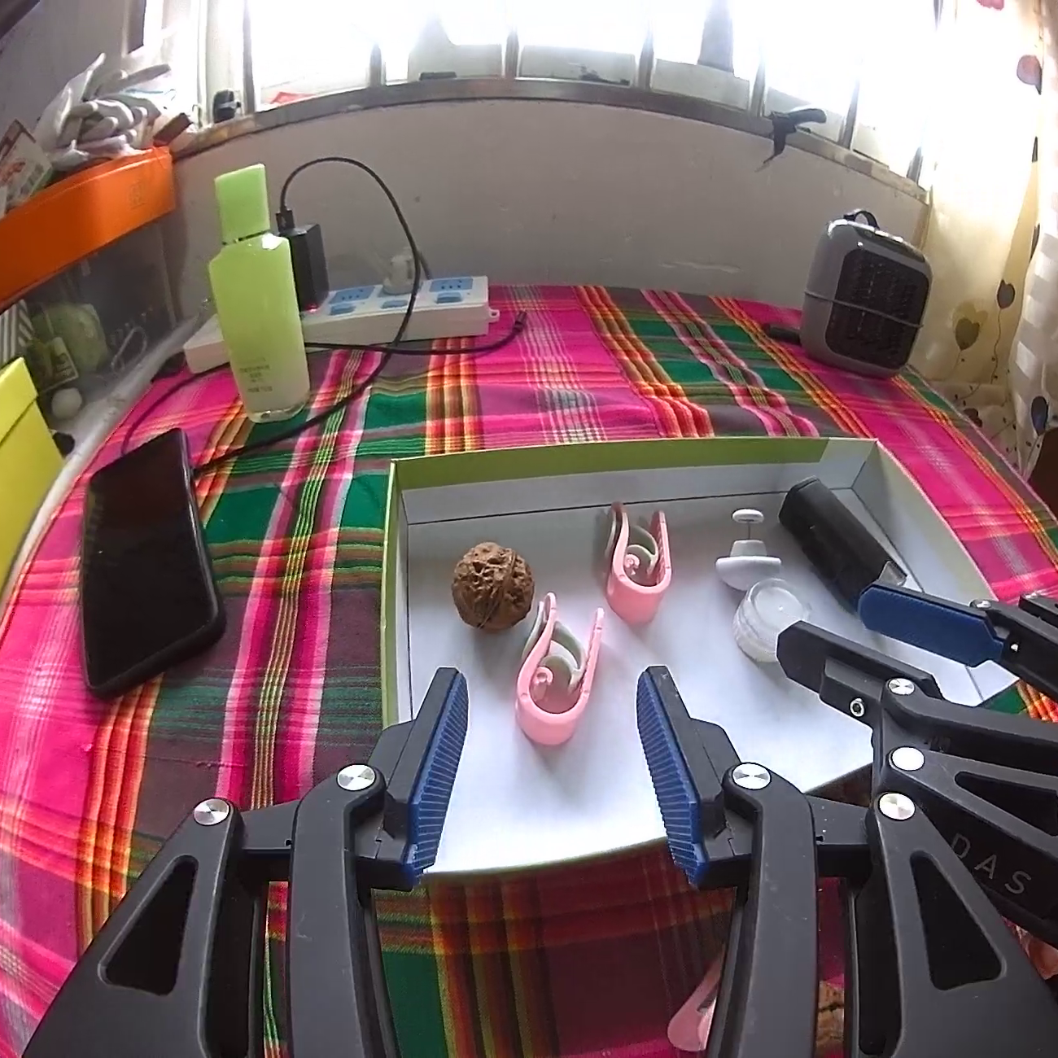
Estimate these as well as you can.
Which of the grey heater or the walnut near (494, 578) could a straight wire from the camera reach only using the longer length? the grey heater
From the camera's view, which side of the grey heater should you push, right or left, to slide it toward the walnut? right
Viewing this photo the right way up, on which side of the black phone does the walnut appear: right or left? right
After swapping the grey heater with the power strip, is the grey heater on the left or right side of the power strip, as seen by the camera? left
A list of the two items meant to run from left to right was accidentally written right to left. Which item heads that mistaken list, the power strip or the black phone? the power strip
